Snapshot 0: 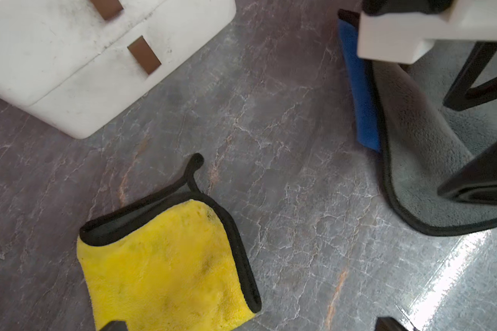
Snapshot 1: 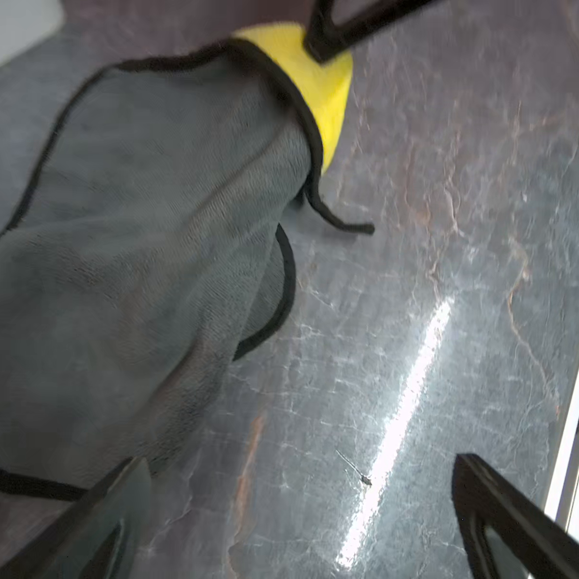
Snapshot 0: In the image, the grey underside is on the right.
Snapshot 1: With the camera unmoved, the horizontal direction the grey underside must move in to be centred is right.
